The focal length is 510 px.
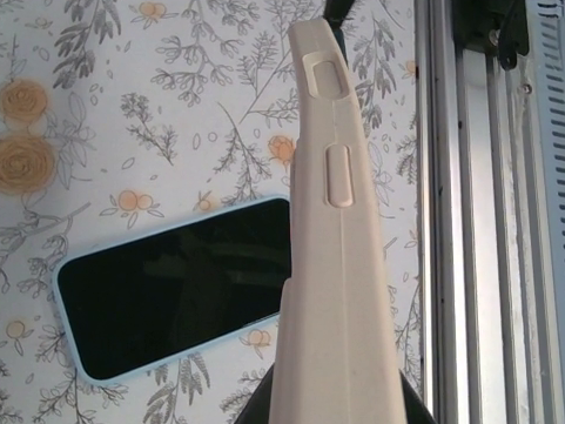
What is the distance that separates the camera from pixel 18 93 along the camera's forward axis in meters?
0.323

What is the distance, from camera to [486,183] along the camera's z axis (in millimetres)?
387

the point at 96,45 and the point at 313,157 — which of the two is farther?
the point at 96,45

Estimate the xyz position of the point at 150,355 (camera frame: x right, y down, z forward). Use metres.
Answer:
(-0.073, 0.080, 0.291)

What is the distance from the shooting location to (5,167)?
0.310m

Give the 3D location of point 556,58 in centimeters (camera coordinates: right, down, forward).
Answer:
(24.8, -14.0, 43.8)

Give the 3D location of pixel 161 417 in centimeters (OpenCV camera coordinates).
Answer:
(-6.8, 11.7, 29.5)

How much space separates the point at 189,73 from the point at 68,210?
12.0 centimetres

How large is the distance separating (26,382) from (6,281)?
0.185ft

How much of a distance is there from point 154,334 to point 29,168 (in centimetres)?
12.4

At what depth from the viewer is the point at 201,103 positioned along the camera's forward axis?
34.9cm

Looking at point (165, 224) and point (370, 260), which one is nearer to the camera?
point (370, 260)

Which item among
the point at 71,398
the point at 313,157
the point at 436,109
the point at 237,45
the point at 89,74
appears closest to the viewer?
the point at 313,157

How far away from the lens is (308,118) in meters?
0.105

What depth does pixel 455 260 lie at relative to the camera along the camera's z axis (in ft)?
1.197

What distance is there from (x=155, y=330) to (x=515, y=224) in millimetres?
274

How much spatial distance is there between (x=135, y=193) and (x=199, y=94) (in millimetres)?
81

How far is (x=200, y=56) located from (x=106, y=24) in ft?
0.210

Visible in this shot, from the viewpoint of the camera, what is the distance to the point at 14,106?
12.61 inches

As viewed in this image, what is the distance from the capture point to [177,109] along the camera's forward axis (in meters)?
0.344

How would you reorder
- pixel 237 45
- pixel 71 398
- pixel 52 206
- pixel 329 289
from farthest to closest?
pixel 237 45 → pixel 52 206 → pixel 71 398 → pixel 329 289

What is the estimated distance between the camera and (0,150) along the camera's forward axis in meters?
0.312

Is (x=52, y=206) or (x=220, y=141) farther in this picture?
(x=220, y=141)
